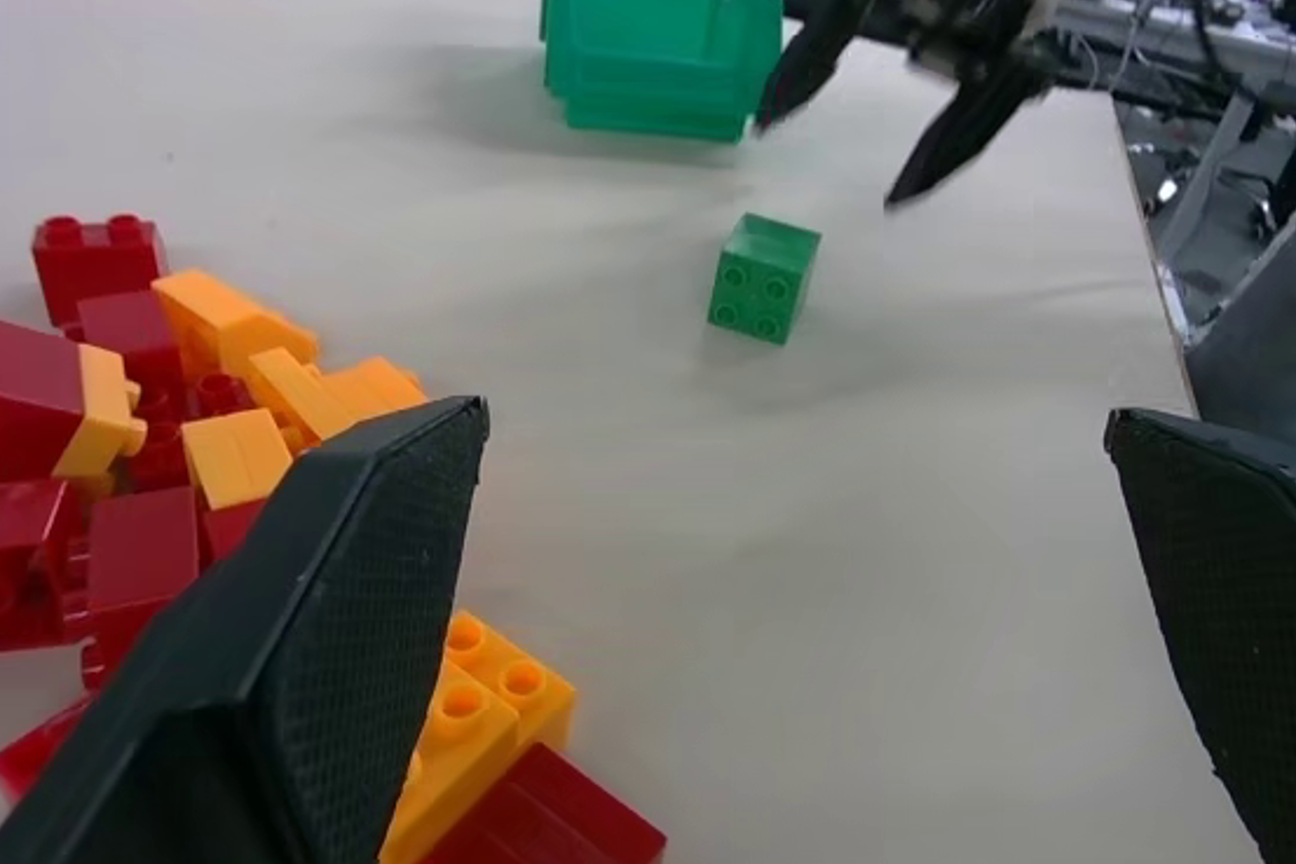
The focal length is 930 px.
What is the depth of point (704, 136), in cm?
46.0
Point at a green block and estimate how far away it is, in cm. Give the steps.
Pixel: (767, 256)
Edges: (717, 265), (805, 290)
Span in the image = √((805 - 717)² + (290 - 265)²) = 91 px
Actual span ≈ 3.0 cm
Distance = focal length × actual span / span in the image = 930 × 3.0 / 91 = 30.7 cm
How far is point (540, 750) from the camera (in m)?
0.158
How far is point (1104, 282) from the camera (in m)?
0.403
